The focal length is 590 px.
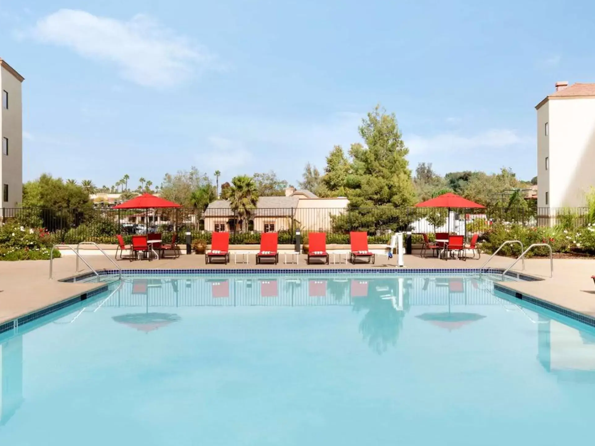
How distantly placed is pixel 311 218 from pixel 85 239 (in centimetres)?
2612

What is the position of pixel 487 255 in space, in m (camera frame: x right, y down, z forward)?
(6.72, 1.16, 20.80)

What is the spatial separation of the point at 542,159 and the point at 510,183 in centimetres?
3983

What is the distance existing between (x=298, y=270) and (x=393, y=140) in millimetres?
25220

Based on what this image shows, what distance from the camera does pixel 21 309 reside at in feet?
30.0

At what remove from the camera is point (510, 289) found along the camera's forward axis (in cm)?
1234

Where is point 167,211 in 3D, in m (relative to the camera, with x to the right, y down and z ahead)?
(-10.88, -0.99, 49.05)

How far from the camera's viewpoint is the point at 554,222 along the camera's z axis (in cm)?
3056

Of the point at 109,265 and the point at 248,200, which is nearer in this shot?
the point at 109,265

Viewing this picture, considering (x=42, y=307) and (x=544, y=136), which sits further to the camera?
(x=544, y=136)

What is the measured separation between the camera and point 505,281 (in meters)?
14.6

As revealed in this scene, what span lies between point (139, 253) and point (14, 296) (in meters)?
9.54

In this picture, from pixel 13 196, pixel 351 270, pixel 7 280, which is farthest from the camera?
pixel 13 196

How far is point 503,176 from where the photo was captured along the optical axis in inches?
2908

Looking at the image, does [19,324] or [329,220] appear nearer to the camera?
[19,324]

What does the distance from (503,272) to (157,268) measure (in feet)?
30.5

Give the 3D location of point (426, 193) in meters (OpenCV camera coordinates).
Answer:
(15.97, -3.73, 72.90)

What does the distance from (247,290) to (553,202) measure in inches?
944

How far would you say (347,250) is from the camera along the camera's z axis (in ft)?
70.1

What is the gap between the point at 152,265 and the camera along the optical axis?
684 inches

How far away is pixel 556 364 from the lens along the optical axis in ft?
23.1

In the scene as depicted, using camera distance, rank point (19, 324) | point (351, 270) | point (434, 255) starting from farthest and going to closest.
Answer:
point (434, 255) → point (351, 270) → point (19, 324)

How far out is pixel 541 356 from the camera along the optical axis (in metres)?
7.47
